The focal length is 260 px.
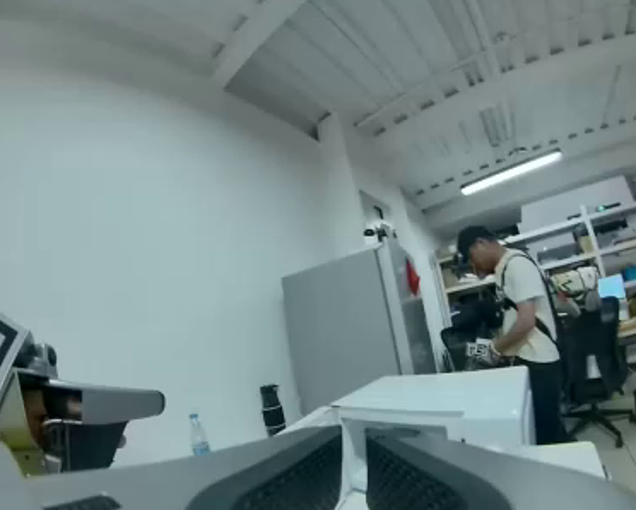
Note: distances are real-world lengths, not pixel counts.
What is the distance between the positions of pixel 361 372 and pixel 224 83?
1840 mm

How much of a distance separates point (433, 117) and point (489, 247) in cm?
145.2

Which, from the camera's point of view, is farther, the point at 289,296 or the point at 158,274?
the point at 289,296

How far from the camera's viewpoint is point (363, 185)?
6.401 feet

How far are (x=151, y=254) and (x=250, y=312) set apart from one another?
491 millimetres

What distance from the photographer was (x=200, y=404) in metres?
0.86

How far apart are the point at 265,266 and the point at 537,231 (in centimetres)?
309.2

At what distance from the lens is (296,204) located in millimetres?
1681

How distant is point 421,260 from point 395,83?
2.06 metres

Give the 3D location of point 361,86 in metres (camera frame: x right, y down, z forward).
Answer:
(0.301, -1.320, 1.871)

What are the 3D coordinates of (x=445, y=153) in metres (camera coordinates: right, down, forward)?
(1.425, -1.225, 2.735)

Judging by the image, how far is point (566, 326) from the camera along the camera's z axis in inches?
46.14

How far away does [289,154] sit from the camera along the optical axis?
1.81 metres

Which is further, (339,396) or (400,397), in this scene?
(339,396)

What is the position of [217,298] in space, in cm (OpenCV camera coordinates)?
(-43.6, 17.9, 108.9)

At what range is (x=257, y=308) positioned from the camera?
3.960 feet

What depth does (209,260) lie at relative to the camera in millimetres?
1130

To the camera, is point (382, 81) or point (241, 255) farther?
point (382, 81)

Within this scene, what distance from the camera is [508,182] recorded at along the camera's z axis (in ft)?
9.99

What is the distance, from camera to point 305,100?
1.97 m

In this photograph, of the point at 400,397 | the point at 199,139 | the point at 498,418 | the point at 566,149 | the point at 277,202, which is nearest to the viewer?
the point at 498,418

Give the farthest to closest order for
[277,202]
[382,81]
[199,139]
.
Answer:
1. [382,81]
2. [277,202]
3. [199,139]

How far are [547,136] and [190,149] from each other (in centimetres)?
356.4
